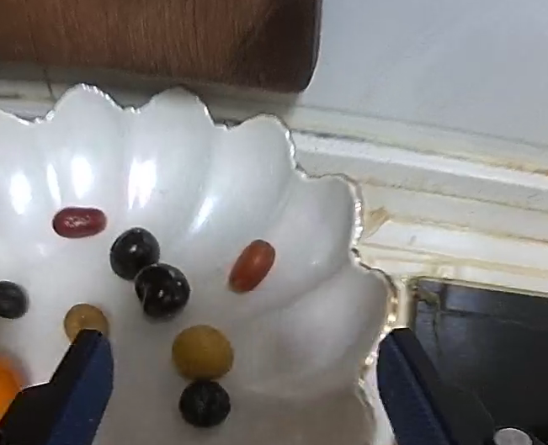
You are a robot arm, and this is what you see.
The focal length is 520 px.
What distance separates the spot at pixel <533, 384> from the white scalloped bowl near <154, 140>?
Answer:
25.4 cm.
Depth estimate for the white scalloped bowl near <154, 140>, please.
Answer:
30.1 cm.
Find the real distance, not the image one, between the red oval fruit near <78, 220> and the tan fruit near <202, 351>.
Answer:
11.8 cm.
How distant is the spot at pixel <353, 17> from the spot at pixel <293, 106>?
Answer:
6.9 cm.
